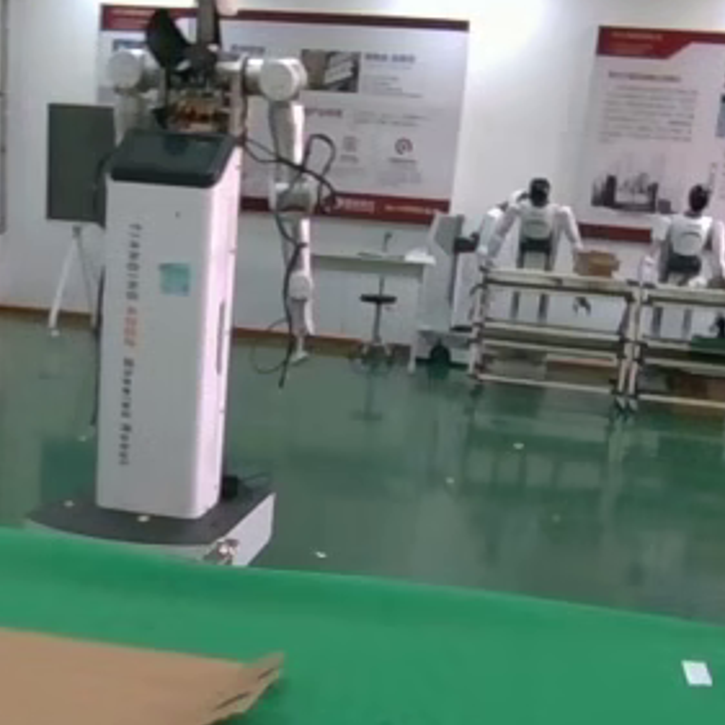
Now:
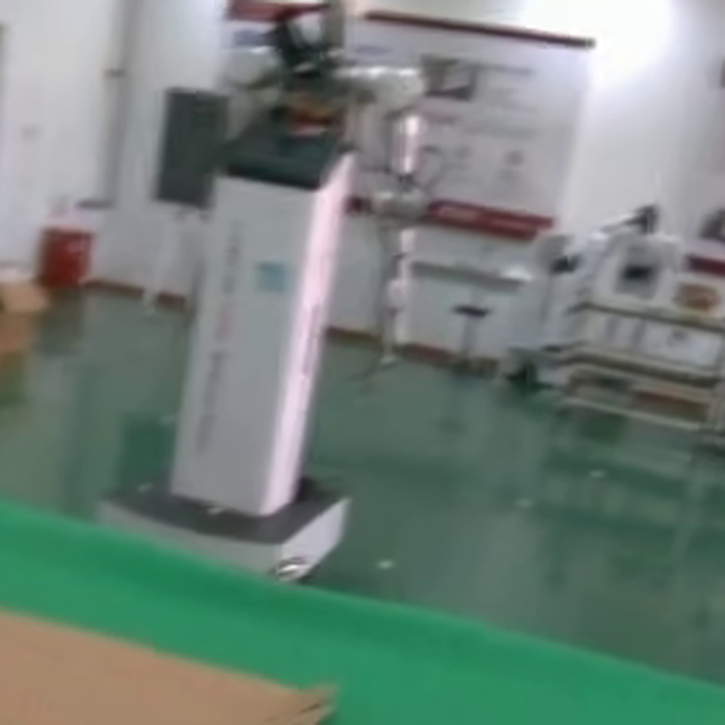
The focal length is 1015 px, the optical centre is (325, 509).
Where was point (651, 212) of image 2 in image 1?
[542, 185]
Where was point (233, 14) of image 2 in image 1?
[107, 24]
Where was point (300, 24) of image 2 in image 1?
[176, 25]
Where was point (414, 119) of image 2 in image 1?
[300, 109]
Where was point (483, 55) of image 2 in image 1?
[362, 45]
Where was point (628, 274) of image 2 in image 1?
[526, 248]
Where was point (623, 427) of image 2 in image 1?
[538, 397]
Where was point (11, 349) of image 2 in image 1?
out of view
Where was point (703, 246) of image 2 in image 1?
[595, 214]
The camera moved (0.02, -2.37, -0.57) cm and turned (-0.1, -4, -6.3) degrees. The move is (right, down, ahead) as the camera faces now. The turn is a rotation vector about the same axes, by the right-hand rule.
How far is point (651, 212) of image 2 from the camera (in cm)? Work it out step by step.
Same point in image 1: (542, 185)
Lens distortion: small
Corrected for the turn = (542, 185) rotated by (0.1, 4, 6.3) degrees = (653, 207)
Disparity in y = 207 − 212 = -5 px, too small to triangulate
Depth by eye ≈ 598.3 cm
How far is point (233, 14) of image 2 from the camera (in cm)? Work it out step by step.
Same point in image 1: (107, 24)
Lens distortion: small
Corrected for the turn = (107, 24) rotated by (0.1, 4, 6.3) degrees = (234, 10)
Disparity in y = 10 − 14 = -4 px, too small to triangulate
Depth by eye ≈ 660.9 cm
